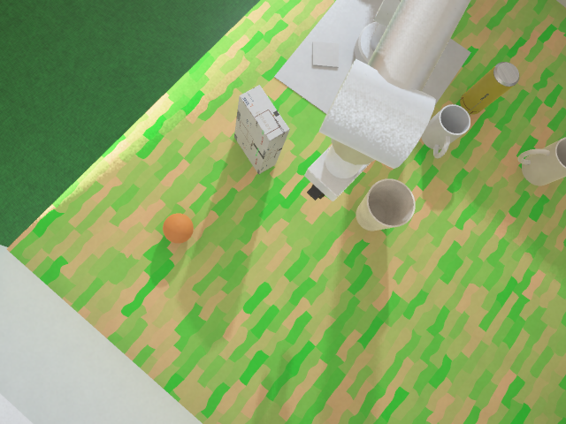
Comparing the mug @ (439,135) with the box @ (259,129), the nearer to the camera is the box.
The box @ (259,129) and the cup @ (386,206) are 32.5 cm apart.
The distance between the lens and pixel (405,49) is 50.9 cm.
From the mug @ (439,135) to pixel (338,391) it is 54.0 cm.
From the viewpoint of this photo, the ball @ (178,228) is 83.0 cm away.
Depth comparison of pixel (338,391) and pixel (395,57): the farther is pixel (338,391).
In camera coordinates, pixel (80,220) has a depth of 86.1 cm.
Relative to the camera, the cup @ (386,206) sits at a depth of 94.1 cm.
